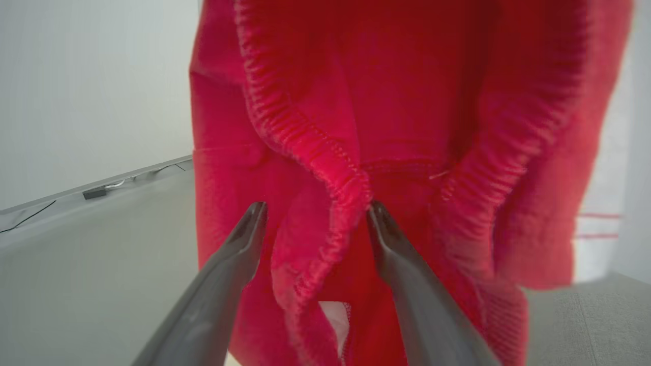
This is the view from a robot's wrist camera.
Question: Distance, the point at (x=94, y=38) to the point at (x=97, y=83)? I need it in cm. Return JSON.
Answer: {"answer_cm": 9.7}

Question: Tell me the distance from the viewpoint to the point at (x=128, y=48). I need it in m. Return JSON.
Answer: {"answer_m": 0.567}

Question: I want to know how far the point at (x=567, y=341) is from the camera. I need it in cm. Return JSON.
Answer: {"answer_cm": 31.2}

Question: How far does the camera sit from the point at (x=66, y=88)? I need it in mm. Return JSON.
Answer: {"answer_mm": 513}

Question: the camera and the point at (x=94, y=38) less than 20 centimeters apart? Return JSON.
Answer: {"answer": false}

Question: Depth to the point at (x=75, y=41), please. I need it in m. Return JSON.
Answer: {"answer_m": 0.496}

